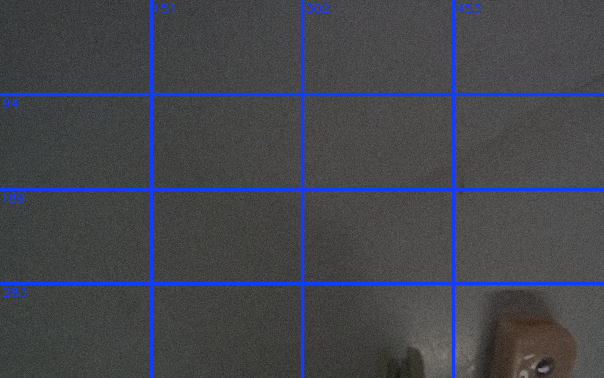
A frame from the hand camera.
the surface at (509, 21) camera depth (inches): 3.0
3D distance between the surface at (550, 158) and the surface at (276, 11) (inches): 2.7
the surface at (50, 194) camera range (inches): 3.4
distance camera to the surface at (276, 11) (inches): 3.1
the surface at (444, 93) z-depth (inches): 3.1
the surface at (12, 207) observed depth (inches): 3.5
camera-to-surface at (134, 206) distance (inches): 3.4
